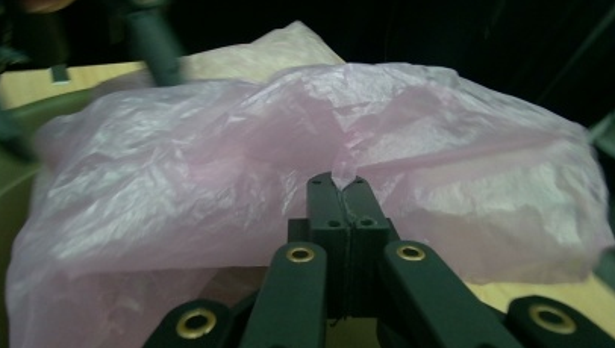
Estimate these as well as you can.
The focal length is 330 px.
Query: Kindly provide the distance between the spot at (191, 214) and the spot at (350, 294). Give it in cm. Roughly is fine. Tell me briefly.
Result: Estimated: 6 cm.
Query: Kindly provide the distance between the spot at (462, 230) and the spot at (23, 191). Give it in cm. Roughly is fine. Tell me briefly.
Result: Estimated: 21 cm.
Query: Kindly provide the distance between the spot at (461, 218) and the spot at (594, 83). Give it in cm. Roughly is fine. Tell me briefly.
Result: Estimated: 216 cm.
